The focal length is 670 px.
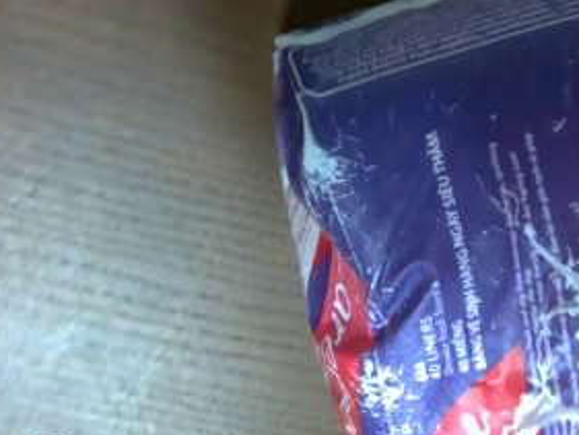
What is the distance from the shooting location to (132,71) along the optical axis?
0.546 feet

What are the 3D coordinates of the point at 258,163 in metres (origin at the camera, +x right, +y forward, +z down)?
(-0.007, 0.174, -0.014)

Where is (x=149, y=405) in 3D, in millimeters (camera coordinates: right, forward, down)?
(-38, 192, 52)

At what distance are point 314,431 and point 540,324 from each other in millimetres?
95

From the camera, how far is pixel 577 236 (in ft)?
0.391

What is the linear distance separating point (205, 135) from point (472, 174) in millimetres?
76

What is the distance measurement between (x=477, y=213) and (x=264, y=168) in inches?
2.73

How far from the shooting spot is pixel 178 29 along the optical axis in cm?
16.4

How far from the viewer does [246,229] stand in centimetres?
17.9

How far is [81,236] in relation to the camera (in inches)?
6.98

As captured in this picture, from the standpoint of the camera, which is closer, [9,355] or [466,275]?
[466,275]

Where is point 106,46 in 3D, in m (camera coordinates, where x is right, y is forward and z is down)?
(-0.042, 0.165, -0.040)

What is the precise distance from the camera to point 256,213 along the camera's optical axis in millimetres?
178

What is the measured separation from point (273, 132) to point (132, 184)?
1.45 inches

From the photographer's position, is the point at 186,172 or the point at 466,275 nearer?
the point at 466,275

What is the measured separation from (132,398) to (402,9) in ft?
0.415

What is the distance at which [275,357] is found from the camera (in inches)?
7.48

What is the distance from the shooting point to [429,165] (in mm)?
118

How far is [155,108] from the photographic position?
0.169m

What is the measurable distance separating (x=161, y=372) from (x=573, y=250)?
0.118 m

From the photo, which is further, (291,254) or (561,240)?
(291,254)
